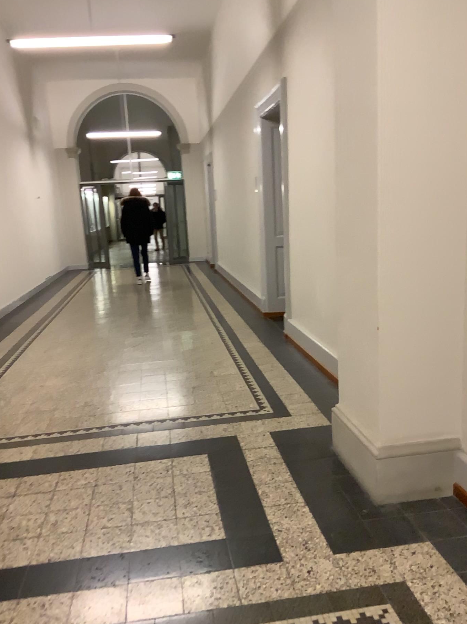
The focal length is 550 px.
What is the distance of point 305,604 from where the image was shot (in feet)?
6.30

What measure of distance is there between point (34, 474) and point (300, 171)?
10.4ft

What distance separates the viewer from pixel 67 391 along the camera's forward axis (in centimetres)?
427

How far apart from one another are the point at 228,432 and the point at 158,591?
55.1 inches

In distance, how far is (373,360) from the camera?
97.4 inches

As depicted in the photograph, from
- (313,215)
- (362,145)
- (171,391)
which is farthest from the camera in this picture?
(313,215)

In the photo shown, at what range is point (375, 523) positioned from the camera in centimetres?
237

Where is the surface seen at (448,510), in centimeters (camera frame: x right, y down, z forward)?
(94, 87, 242)

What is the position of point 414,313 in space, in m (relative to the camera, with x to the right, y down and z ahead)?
(0.80, 0.01, 2.43)

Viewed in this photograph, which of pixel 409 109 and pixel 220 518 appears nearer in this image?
pixel 409 109

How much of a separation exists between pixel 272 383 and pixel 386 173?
2.25 metres

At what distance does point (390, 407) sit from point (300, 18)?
3.45 meters

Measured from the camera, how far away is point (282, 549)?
2222 mm

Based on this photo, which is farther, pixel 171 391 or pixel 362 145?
pixel 171 391

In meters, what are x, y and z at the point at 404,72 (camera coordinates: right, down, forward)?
(0.70, -0.97, 2.23)

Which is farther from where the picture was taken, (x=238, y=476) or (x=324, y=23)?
(x=324, y=23)

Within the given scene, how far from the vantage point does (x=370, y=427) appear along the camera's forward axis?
260cm

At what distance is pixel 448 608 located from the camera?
6.13 ft

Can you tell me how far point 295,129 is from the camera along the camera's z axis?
15.5 feet

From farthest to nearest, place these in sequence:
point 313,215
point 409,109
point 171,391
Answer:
point 313,215 → point 171,391 → point 409,109

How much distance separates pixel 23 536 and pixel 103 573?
0.49 metres

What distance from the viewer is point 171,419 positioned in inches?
143

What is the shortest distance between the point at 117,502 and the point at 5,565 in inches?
22.4
